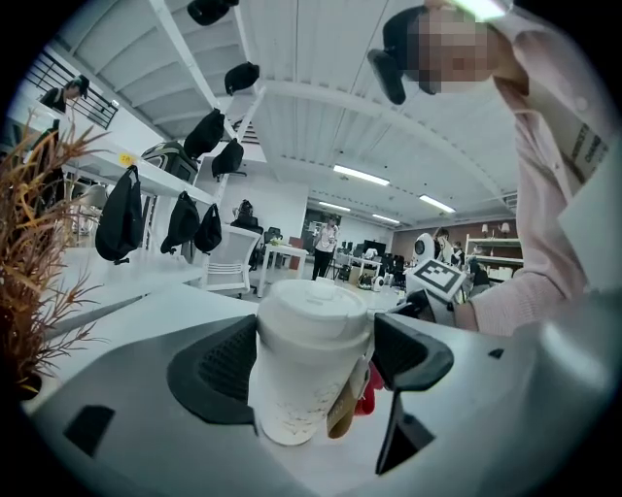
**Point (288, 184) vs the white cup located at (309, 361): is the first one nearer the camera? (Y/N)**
N

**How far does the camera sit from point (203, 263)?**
77cm, roughly.

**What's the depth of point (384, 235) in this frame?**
546cm, roughly.

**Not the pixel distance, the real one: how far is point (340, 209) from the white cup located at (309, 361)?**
They're about 536cm apart.

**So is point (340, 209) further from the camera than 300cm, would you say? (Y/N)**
Y

